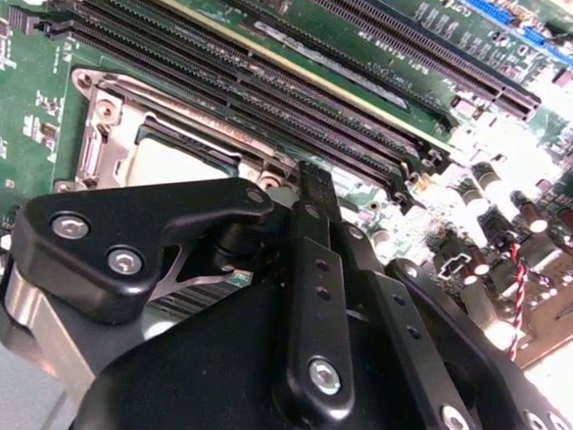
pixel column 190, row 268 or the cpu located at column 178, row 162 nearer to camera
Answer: Pixel column 190, row 268.
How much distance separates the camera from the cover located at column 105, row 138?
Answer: Roughly 0.156 meters.
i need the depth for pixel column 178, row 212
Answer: Roughly 0.090 meters.
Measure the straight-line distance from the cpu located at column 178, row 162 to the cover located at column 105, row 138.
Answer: Roughly 0.032 meters.
